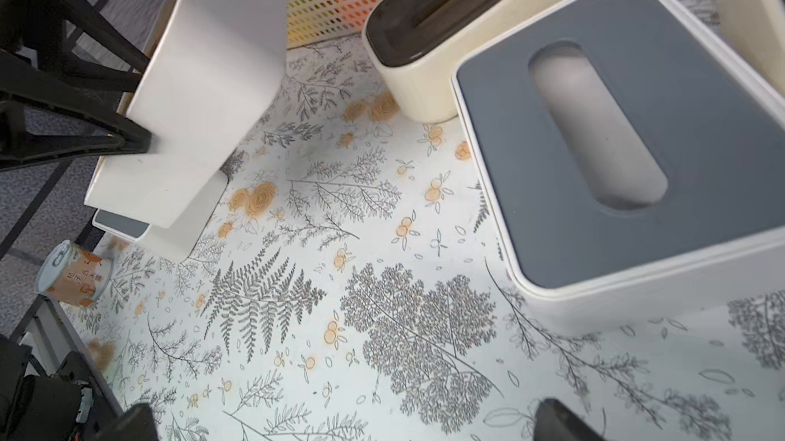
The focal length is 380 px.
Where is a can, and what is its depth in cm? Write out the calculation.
Pixel: (72, 274)
Edges: (44, 262), (103, 290)
Apparent span = sqrt((103 - 44)^2 + (290 - 262)^2) = 65 px
Physical span ≈ 9.2 cm
Distance from the camera = focal length * physical span / apparent span = 380 * 9.2 / 65 = 53.8 cm
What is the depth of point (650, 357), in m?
0.19
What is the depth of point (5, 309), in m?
0.61
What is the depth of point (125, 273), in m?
0.54
